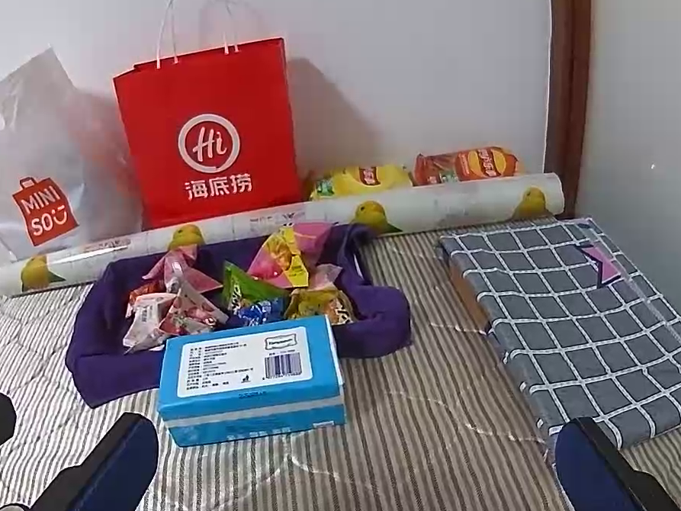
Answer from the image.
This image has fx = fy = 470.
<question>If you guide a person sharing the camera's view toward the red paper bag located at [206, 117] by clock directions, with 12 straight ahead, is it closer to 3 o'clock or 9 o'clock?</question>
<answer>9 o'clock</answer>
<question>Suppose the grey checked cloth located at [587, 337] gets nudged to the right in the picture; would it end up more centred?</question>
<answer>no</answer>
